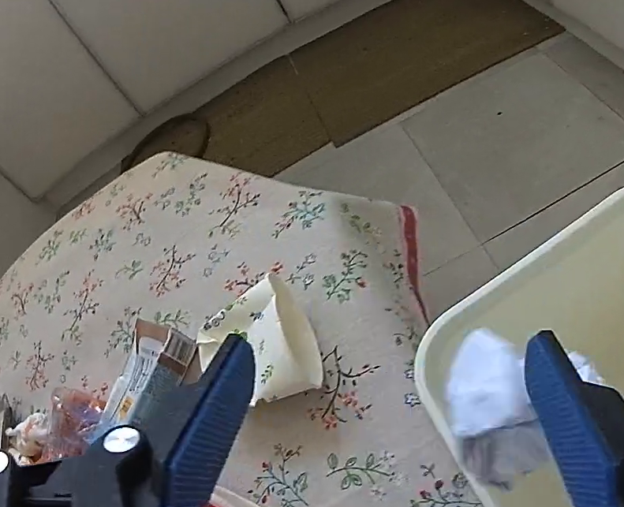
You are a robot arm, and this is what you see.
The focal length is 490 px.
The range from the camera to pixel x=305, y=359 is 12.0 inches.
The z-distance from the camera to pixel x=223, y=109 is 42.2 inches.
Behind pixel x=439, y=244, at a greater camera distance, sits pixel x=290, y=83, by 14.3 inches.
Pixel x=453, y=132 lies at a distance from pixel x=375, y=441 of about 23.1 inches.
The camera is separated from pixel x=225, y=1 by 36.2 inches.
The camera depth at pixel x=375, y=441 is 10.8 inches.
The distance separating pixel x=225, y=1 and pixel x=439, y=244 is roughly 27.1 inches.
The image puts pixel x=453, y=132 at a depth of 29.0 inches.
